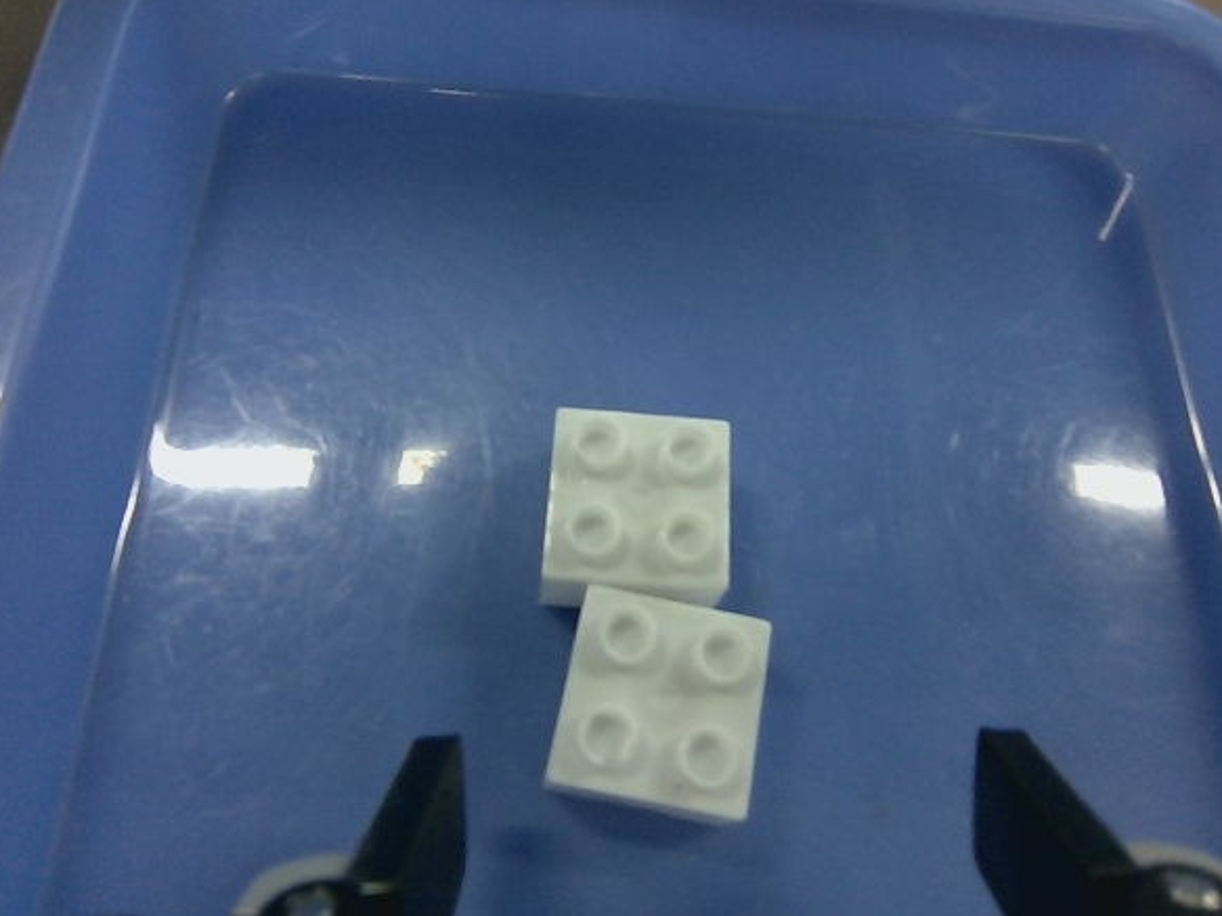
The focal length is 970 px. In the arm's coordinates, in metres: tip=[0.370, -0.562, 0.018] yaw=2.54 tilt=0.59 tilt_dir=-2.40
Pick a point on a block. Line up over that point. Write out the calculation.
Block: pixel (665, 688)
Where the gripper would land: (715, 768)
Offset right in the picture ≈ -0.008 m
Offset up in the picture ≈ 0.012 m
Picture right, in the arm's axes = (cos(yaw), sin(yaw)) = (cos(2.54), sin(2.54)) = (-0.824, 0.566)
Picture up, in the arm's axes = (-sin(yaw), cos(yaw)) = (-0.566, -0.824)
Move = offset right × picture right + offset up × picture up = -0.008 × (-0.824, 0.566) + 0.012 × (-0.566, -0.824) = (0.000, -0.014) m
Target = tip + move = (0.370, -0.562) + (0.000, -0.014) = (0.370, -0.576) m
Distance to move = √(0.000² + (-0.014)²) = 0.014 m
Lined up to begin with (within 0.02 m)? 0.014 < 0.02, so yes
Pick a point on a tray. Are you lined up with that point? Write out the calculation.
Tray: pixel (361, 191)
Where the gripper would land: (715, 768)
Offset right in the picture ≈ -0.071 m
Offset up in the picture ≈ 0.122 m
Picture right, in the arm's axes = (cos(yaw), sin(yaw)) = (cos(2.54), sin(2.54)) = (-0.824, 0.566)
Picture up, in the arm's axes = (-sin(yaw), cos(yaw)) = (-0.566, -0.824)
Move = offset right × picture right + offset up × picture up = -0.071 × (-0.824, 0.566) + 0.122 × (-0.566, -0.824) = (-0.011, -0.141) m
Target = tip + move = (0.370, -0.562) + (-0.011, -0.141) = (0.359, -0.703) m
Distance to move = √((-0.011)² + (-0.141)²) = 0.141 m
Lined up (within 0.02 m)? 0.141 ≥ 0.02, so no
